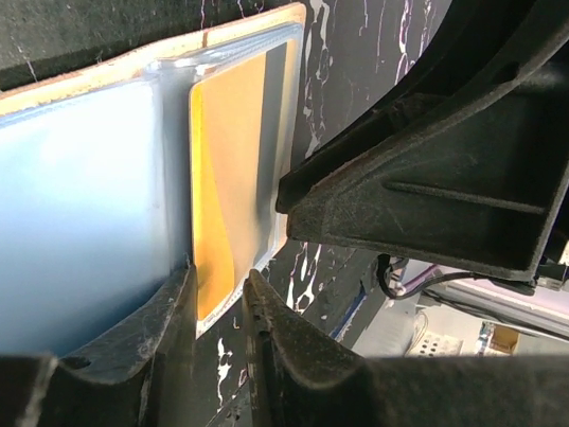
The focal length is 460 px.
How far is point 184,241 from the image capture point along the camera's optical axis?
13.5 cm

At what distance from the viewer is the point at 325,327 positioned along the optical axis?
0.342 meters

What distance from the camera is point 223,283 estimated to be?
0.159 meters

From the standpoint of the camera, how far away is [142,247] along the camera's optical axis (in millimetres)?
117

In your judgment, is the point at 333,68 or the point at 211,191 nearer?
the point at 211,191

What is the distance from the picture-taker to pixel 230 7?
0.137 m

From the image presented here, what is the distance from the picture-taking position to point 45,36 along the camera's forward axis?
0.086m

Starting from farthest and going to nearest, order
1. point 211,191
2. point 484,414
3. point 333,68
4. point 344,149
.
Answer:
1. point 333,68
2. point 344,149
3. point 211,191
4. point 484,414

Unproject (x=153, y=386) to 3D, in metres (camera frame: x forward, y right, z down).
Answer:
(0.066, -0.020, 0.026)

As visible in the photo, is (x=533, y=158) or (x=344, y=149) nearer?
(x=533, y=158)

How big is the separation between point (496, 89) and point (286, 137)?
7.1 cm

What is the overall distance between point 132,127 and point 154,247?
34mm

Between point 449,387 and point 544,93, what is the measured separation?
5.52 inches

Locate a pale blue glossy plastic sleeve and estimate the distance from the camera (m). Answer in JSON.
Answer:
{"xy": [29, 219], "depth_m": 0.084}

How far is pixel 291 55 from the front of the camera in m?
0.160

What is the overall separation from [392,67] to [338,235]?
0.185 metres

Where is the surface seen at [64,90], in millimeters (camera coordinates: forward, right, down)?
(90, -46, -26)

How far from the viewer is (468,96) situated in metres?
0.147

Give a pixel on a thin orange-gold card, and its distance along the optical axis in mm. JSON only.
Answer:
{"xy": [230, 155], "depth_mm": 140}
